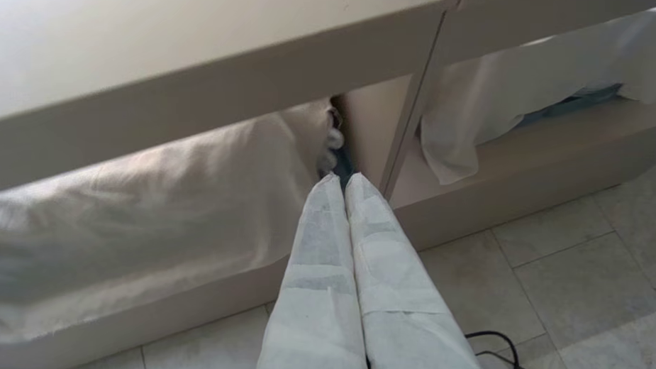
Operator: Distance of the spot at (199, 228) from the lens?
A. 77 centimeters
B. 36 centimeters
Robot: A
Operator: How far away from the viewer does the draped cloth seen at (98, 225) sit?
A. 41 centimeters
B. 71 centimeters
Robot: B
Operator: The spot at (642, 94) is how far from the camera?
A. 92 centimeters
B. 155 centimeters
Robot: A
